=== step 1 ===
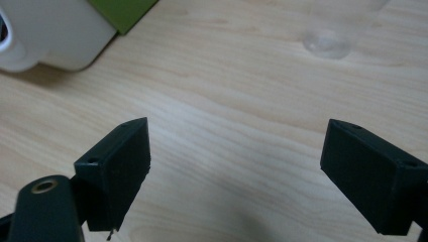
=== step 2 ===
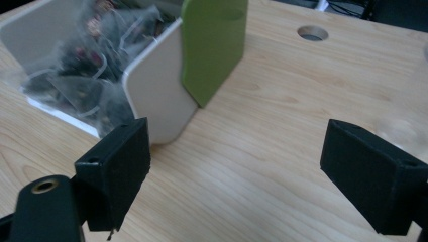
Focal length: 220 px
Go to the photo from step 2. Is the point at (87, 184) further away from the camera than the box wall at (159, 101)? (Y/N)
N.
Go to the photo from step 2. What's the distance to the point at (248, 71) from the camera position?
Around 30.5 centimetres.
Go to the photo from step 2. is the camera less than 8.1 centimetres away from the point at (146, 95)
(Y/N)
N.
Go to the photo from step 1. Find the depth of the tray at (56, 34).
Around 16.8 centimetres.
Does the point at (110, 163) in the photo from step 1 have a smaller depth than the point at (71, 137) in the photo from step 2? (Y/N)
Y.
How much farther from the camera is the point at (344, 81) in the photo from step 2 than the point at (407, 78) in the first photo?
8.4 centimetres.
